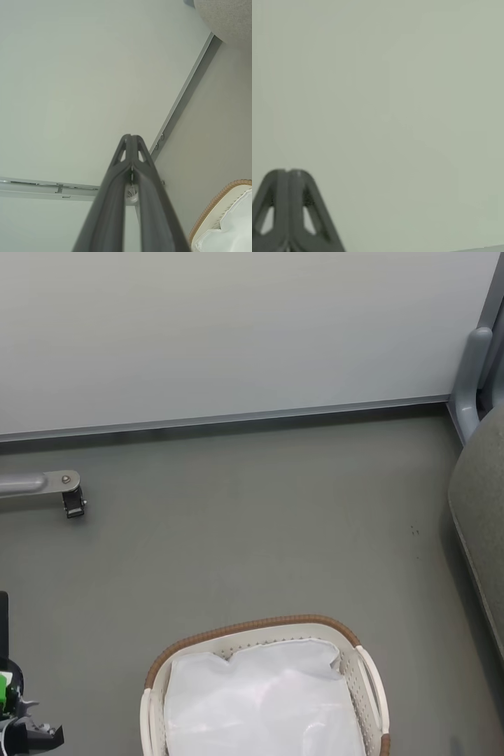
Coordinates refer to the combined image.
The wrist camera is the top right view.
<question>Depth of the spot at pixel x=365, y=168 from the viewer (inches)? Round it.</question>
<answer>Approx. 33 in.</answer>
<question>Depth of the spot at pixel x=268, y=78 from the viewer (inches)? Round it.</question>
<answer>Approx. 29 in.</answer>
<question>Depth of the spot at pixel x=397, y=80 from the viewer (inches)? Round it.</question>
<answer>Approx. 30 in.</answer>
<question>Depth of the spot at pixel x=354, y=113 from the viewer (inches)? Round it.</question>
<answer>Approx. 31 in.</answer>
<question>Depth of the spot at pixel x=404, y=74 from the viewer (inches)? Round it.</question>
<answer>Approx. 30 in.</answer>
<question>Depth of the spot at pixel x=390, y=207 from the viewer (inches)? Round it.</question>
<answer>Approx. 35 in.</answer>
